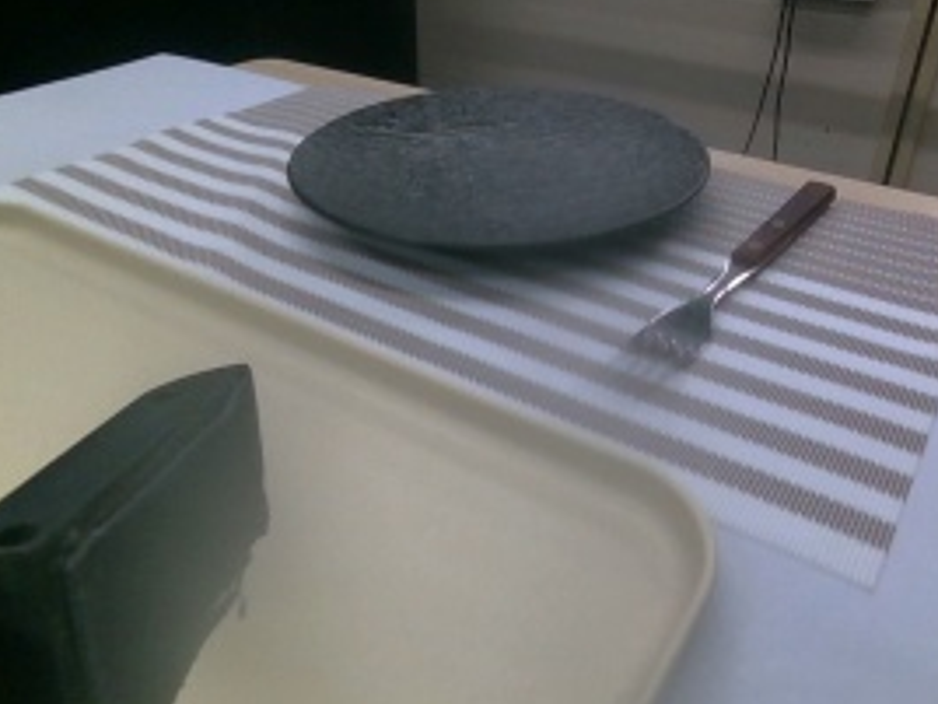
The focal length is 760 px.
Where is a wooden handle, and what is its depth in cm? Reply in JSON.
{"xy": [775, 236], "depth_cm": 33.5}
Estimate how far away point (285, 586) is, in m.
0.190
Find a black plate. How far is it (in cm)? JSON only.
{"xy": [463, 169], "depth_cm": 39.6}
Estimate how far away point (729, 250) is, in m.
0.346
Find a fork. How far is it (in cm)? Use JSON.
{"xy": [670, 337], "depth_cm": 28.4}
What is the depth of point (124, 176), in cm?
40.8
